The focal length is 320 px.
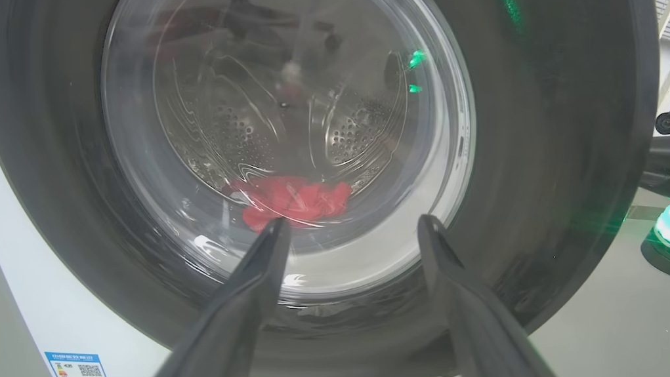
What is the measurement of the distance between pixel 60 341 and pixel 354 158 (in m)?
0.450

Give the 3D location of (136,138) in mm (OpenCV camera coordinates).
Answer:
(-196, -49, 325)

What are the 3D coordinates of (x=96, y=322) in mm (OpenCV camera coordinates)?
(-300, 170, 402)

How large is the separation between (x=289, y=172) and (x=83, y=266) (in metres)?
0.231

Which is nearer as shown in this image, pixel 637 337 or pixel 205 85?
pixel 205 85

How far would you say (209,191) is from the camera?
1.260ft

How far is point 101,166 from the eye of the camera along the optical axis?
310 millimetres

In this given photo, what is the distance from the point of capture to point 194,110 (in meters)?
0.347

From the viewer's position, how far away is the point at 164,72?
0.315 m

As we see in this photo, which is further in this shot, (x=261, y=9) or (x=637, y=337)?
(x=637, y=337)

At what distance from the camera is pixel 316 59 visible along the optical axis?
0.333 metres

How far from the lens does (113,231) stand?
0.320 m

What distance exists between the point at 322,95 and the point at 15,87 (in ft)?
0.852

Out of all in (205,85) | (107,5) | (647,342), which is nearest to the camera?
(107,5)

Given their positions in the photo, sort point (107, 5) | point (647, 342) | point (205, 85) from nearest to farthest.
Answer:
point (107, 5)
point (205, 85)
point (647, 342)

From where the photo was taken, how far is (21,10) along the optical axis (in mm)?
232

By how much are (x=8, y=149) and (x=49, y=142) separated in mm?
28

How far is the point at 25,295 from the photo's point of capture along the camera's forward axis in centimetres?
37.5

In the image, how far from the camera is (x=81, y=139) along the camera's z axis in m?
0.294

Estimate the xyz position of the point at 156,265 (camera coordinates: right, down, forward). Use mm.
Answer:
(-186, 81, 338)

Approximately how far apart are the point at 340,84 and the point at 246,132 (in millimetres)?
120

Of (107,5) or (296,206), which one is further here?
(296,206)

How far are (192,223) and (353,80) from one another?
0.241 metres
